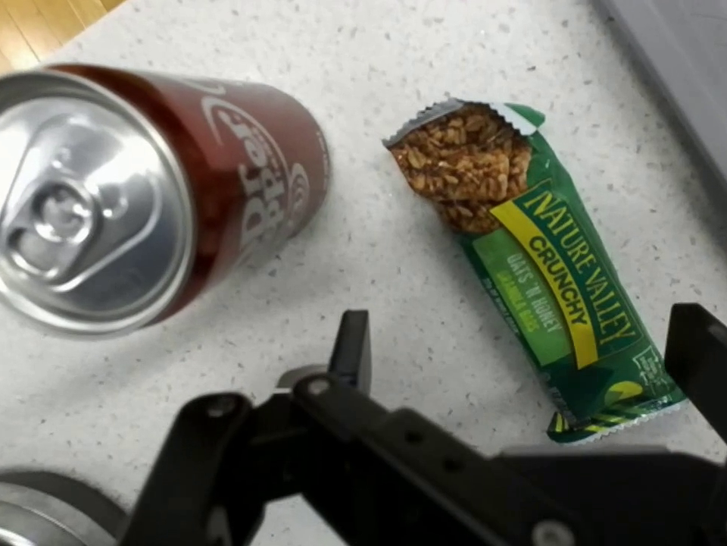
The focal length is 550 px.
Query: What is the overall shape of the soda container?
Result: A cylinder
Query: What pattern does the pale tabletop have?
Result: It is covered in small grey speckles.
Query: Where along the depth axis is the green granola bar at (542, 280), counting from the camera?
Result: Depth: 18.0 cm.
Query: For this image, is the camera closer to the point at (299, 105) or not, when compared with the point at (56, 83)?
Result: Nope.
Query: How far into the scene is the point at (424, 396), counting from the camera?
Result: Its depth is about 22.7 cm.
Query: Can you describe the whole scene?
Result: A dark red Dr Pepper can and an opened Nature Valley granola bar in a green wrapper rest on a speckled white surface. Black gripper parts reach in along the bottom of the view. A round metallic object is partly visible in the lower left corner, and a bit of wooden surface shows at the upper left.
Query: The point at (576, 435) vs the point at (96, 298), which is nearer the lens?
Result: Going with the point at (96, 298).
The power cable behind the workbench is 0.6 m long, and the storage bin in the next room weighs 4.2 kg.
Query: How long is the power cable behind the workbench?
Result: 0.6 m
